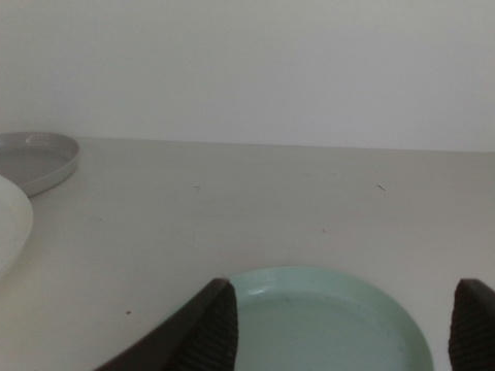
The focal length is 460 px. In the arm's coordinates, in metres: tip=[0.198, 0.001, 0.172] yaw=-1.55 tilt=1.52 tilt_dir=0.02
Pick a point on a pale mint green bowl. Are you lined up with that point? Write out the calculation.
Pale mint green bowl: pixel (321, 324)
Where the gripper would land, going straight down: below the image
Offset right in the image ~ -0.011 m
Offset up in the image ~ 0.178 m
Image right, in the arm's axes = (cos(yaw), sin(yaw)) = (cos(-1.55), sin(-1.55)) = (0.021, -1.000)
Image up, in the arm's axes = (-sin(yaw), cos(yaw)) = (1.000, 0.021)
Move = offset right * image right + offset up * image up = -0.011 * (0.021, -1.000) + 0.178 * (1.000, 0.021) = (0.178, 0.015) m
Goal = tip + move = (0.198, 0.001) + (0.178, 0.015) = (0.376, 0.016) m
Distance to move = sqrt(0.178**2 + 0.015**2) = 0.179 m
Lined up (within 0.02 m)? 0.179 >= 0.02, so no
